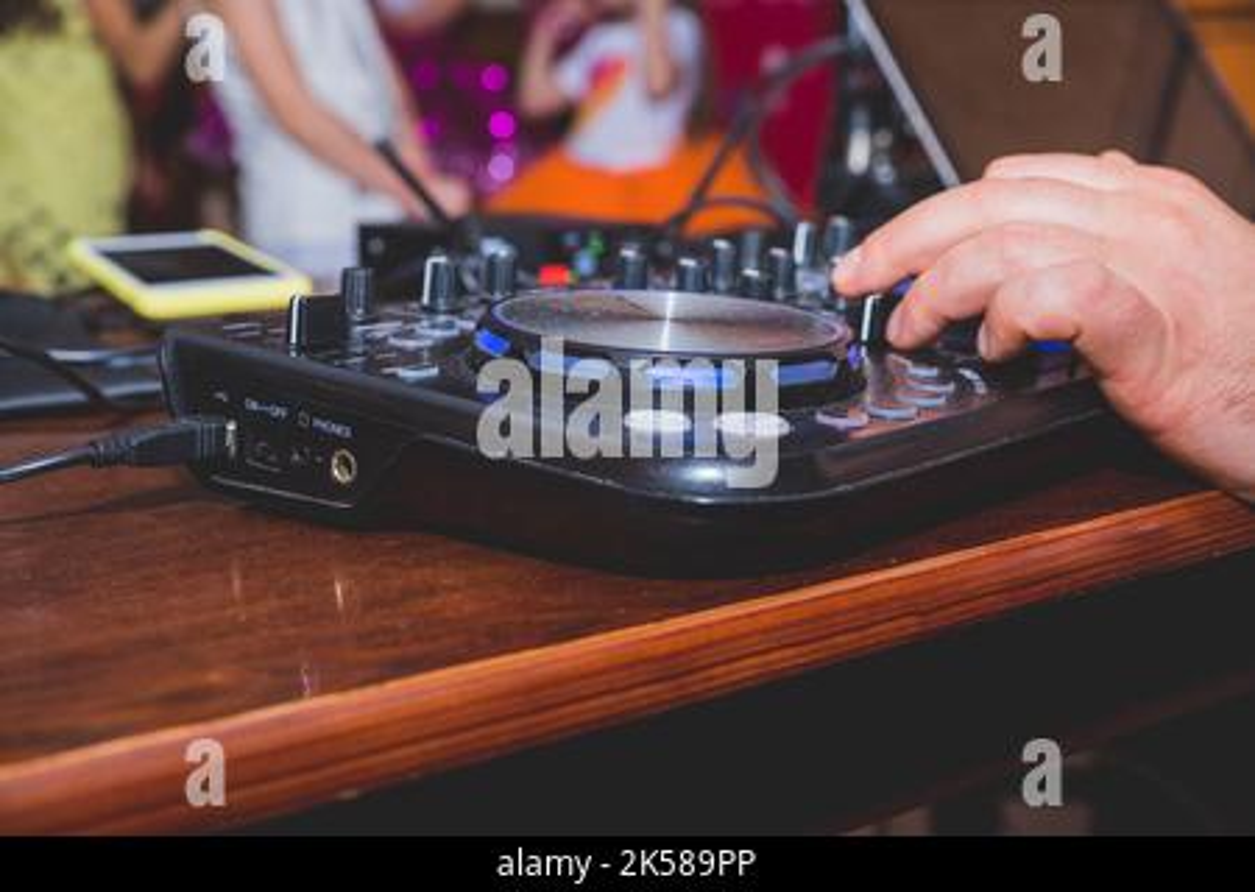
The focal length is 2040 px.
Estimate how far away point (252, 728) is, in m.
0.566
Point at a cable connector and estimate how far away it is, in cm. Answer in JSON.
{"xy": [165, 444], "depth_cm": 69.2}
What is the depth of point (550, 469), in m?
0.637
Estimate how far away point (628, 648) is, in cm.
61.2
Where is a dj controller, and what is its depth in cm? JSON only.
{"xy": [673, 402], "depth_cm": 65.1}
